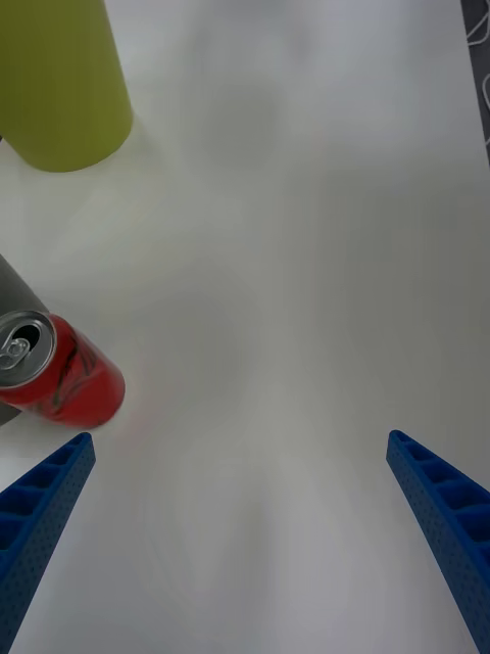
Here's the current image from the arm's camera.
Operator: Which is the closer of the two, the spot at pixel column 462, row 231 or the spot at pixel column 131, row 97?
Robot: the spot at pixel column 462, row 231
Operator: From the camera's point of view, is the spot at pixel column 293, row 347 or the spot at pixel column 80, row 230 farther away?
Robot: the spot at pixel column 80, row 230
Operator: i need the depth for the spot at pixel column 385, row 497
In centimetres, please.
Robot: ~31.8cm
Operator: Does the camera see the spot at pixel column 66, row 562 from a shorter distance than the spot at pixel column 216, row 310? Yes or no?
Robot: yes
